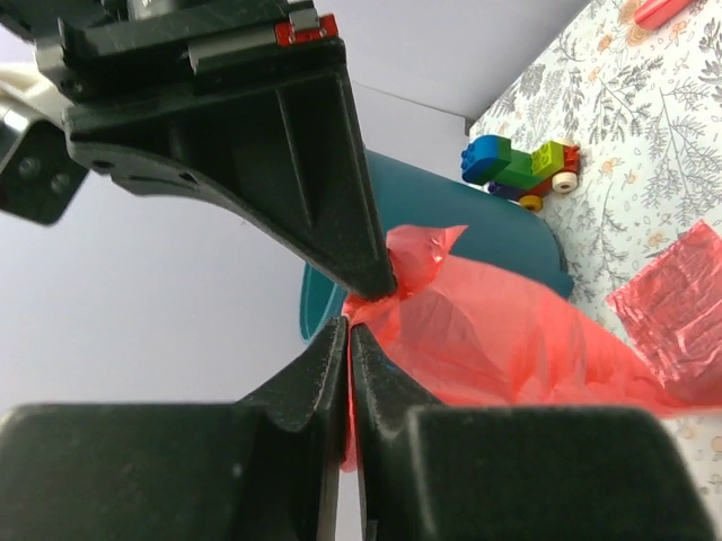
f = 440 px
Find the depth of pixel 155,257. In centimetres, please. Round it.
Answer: 64 cm
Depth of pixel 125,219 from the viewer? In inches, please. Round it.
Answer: 25 in
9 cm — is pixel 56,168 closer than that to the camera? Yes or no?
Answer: No
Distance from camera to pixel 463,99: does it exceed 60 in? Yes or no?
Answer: No
